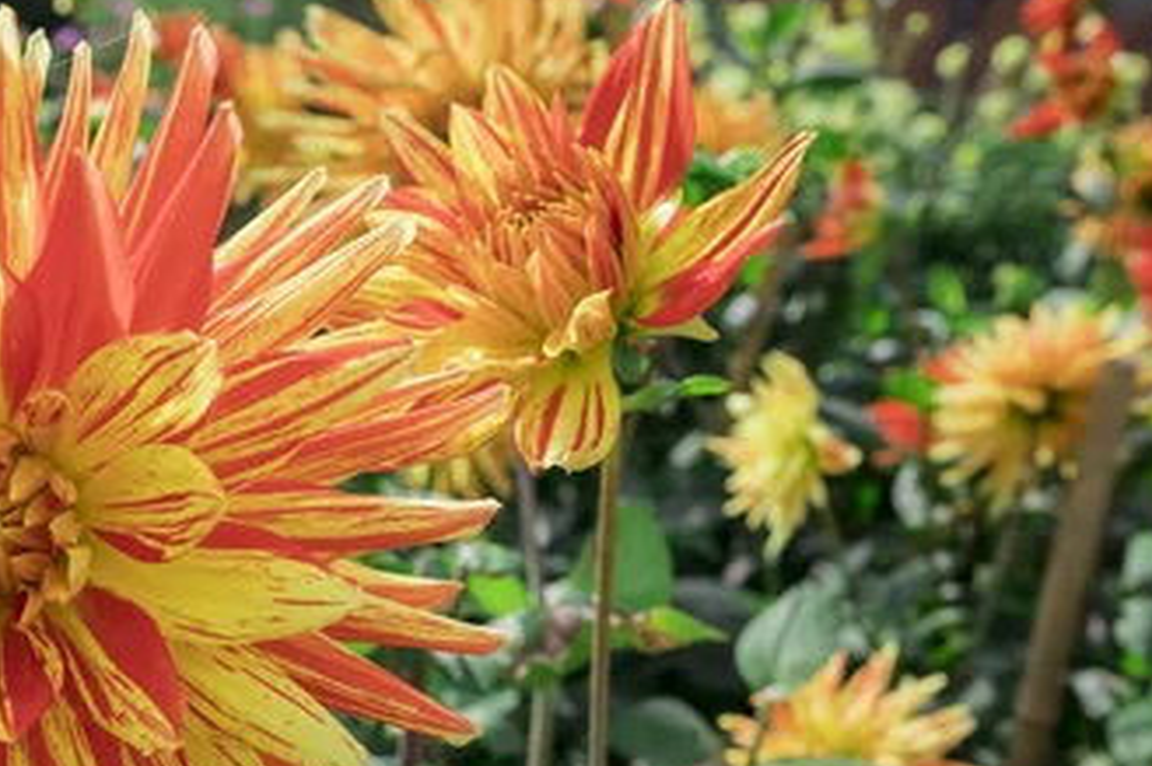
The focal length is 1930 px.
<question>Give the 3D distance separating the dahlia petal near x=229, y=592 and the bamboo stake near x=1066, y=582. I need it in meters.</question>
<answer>About 0.409 m</answer>
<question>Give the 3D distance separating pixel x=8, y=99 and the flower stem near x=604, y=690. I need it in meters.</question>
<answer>About 0.171 m</answer>
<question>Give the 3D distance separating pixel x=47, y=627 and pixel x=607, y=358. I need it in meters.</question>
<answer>About 0.115 m</answer>
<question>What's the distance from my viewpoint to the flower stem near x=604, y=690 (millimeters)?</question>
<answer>About 409 mm</answer>
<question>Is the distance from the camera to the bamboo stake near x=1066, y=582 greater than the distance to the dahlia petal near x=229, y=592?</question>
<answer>Yep</answer>
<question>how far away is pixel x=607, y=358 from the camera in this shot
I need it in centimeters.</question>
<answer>About 36.2 cm</answer>
